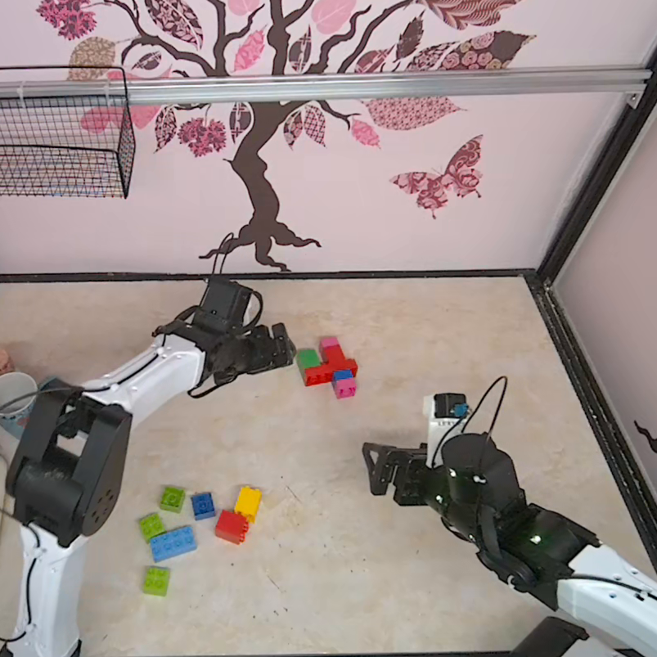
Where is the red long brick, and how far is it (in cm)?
(314, 375), 105.6 cm
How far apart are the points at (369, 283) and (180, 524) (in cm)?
62.1
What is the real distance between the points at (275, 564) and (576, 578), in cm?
42.8
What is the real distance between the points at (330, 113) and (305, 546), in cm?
70.9
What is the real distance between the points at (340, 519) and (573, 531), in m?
0.375
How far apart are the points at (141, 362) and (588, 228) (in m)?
0.953
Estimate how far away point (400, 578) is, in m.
0.857
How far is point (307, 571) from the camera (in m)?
0.857
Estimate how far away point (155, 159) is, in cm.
107.4
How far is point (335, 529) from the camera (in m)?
0.905
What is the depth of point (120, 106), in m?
0.923
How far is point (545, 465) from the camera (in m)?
0.962
